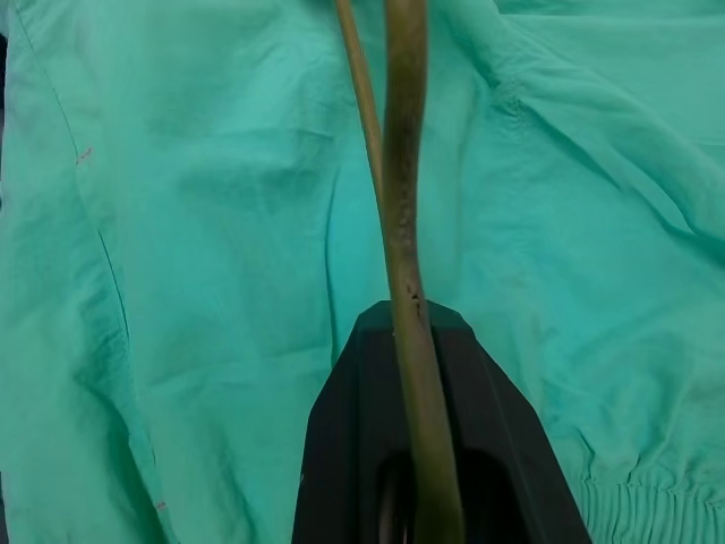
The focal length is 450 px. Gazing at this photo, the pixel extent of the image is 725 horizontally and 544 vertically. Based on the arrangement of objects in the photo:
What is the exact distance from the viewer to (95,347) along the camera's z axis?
0.410 ft

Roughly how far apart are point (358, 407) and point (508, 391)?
23 mm

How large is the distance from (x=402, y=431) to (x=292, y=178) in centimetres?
8.6

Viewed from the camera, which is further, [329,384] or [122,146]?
[122,146]

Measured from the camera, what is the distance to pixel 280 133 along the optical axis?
12.9 centimetres

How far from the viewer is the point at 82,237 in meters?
0.132

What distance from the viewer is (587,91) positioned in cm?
14.4

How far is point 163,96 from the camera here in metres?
0.132

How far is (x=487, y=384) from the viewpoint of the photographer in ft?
0.222

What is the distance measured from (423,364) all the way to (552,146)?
10.7 centimetres

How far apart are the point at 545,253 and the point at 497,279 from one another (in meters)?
0.018

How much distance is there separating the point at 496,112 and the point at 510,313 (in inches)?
2.61

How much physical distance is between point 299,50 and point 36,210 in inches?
3.62

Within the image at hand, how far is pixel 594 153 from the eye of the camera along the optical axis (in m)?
0.144

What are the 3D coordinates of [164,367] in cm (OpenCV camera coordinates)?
(-5.2, 2.6, 11.9)

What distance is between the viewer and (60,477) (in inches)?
4.63

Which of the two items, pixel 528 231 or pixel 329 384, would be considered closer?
pixel 329 384

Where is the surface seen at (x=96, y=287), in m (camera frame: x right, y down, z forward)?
(-0.076, 0.004, 0.128)

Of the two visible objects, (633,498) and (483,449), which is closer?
(483,449)

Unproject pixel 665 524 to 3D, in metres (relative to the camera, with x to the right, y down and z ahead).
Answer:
(0.082, 0.068, 0.118)

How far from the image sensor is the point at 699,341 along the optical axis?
12.7 centimetres
